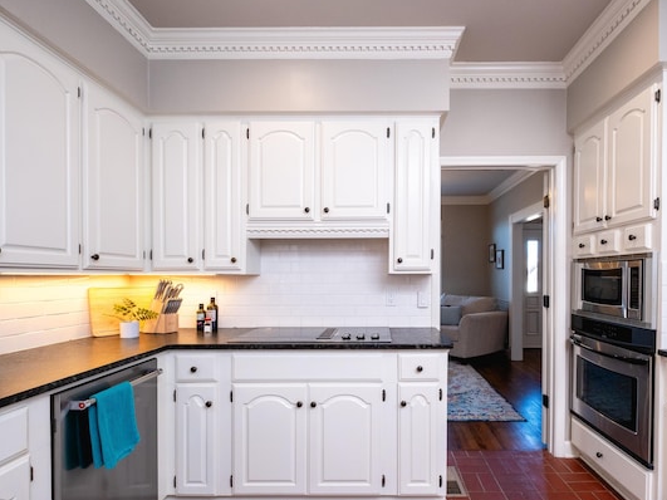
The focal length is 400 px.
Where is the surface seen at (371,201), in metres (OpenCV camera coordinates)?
(0.23, -0.29, 2.40)

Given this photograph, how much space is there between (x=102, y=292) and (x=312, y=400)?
4.56ft

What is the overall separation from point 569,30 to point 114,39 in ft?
8.36

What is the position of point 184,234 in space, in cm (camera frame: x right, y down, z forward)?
(-89, -9, 250)

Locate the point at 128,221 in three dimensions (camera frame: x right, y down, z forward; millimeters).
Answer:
(-1143, -158, 2354)

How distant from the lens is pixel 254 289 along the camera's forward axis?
2757mm

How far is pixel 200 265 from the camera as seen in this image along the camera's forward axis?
250 centimetres

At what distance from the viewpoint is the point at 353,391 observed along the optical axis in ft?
7.01

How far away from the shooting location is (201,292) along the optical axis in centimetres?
277

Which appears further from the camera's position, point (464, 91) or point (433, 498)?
point (464, 91)

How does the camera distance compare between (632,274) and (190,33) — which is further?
(190,33)

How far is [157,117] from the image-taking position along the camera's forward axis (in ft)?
8.33

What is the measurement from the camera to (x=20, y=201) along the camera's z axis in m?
1.70

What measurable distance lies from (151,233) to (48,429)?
50.2 inches

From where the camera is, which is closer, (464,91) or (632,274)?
(632,274)

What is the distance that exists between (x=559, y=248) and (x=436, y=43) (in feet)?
5.14

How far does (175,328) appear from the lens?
260 cm

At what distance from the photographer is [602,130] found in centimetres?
231

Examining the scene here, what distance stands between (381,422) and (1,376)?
64.6 inches

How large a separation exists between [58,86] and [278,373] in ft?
5.57

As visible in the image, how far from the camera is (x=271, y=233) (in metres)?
2.47
